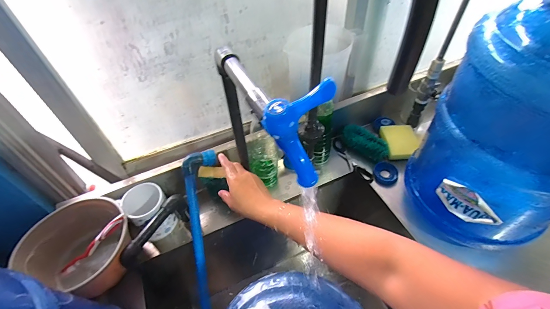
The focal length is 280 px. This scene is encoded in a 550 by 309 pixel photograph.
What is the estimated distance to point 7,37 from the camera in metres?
0.44

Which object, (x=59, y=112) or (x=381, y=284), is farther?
(x=59, y=112)

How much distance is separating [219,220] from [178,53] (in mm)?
381

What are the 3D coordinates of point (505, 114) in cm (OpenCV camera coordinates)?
(28.4, -4.9, 34.6)

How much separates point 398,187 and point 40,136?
2.566 ft

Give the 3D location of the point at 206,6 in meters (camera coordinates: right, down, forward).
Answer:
(-0.130, -0.281, 0.533)

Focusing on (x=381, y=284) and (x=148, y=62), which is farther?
(x=148, y=62)

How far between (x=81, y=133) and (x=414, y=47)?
0.64 metres

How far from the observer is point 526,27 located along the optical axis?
32.9 centimetres

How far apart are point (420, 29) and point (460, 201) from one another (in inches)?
13.76

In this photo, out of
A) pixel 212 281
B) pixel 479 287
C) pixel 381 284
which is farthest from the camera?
pixel 212 281

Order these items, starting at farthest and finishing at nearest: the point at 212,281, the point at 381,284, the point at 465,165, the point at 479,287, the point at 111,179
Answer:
the point at 212,281, the point at 111,179, the point at 465,165, the point at 381,284, the point at 479,287

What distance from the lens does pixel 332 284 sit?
43.1 cm

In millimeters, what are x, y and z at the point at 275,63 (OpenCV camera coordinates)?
(1, -217, 671)

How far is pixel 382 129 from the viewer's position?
0.71 meters

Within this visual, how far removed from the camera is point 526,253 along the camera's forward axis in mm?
539

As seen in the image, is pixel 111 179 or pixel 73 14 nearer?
pixel 73 14

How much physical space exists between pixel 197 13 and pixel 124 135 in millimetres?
319

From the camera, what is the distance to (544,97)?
302 mm

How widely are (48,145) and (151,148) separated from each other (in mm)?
201

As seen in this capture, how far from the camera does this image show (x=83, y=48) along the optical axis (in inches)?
19.55

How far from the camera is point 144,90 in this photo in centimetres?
59.4

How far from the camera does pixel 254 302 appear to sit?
1.351 ft
